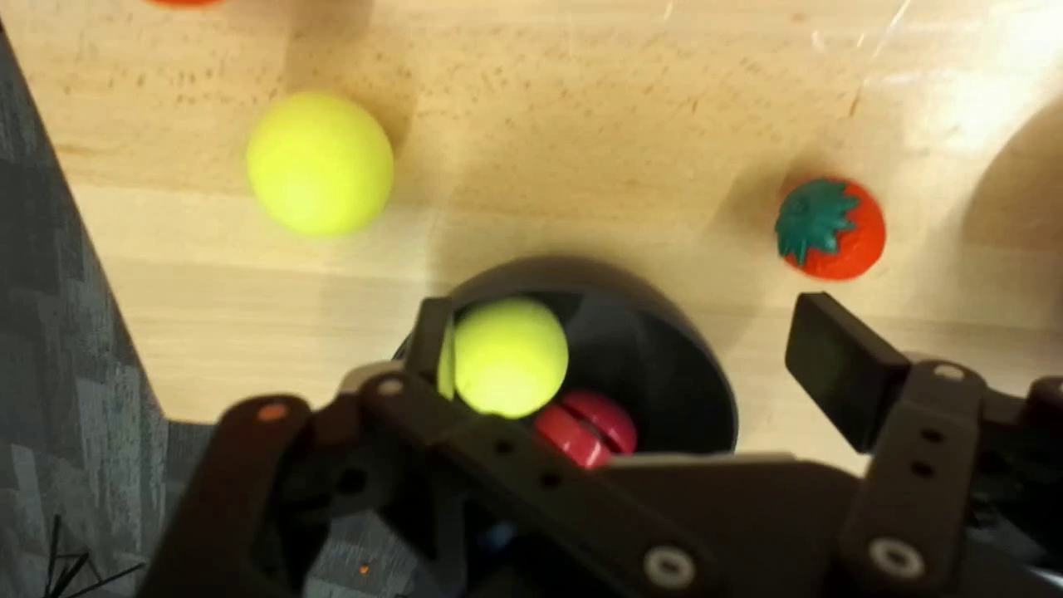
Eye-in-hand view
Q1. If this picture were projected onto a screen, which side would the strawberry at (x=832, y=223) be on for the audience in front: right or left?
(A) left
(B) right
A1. B

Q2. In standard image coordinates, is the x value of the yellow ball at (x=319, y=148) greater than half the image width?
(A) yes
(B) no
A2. B

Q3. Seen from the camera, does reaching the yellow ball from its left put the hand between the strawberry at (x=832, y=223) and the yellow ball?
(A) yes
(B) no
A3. B

